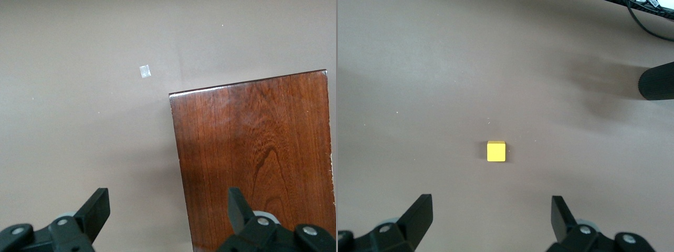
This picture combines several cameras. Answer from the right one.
remaining TCP advance to the block at (496,151) ... 388 millimetres
